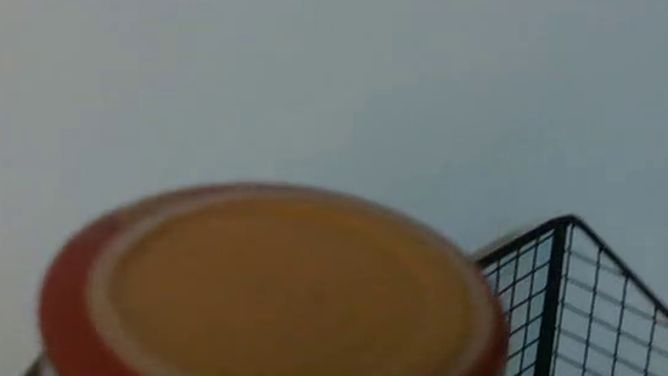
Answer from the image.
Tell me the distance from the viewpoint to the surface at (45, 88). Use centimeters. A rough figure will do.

approx. 28 centimeters

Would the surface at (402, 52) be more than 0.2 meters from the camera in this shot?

yes

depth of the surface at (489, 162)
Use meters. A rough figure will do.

approx. 0.45 meters

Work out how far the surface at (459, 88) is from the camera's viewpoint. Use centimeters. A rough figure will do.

approx. 42 centimeters

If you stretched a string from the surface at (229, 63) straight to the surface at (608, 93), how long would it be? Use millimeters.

approx. 236 millimeters

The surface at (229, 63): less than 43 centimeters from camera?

yes

